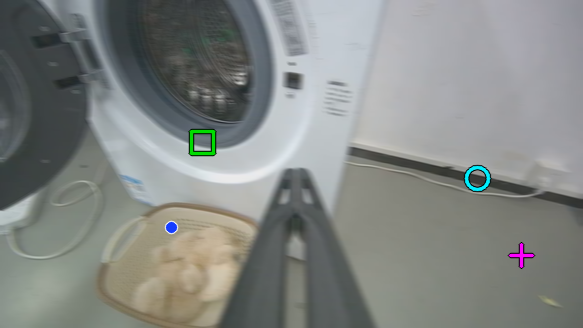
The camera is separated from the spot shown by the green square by 46.0 centimeters.
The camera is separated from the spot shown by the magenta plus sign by 62.1 centimeters.
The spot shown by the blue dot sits 57.4 centimeters from the camera.
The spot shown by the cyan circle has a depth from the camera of 81.5 centimeters.
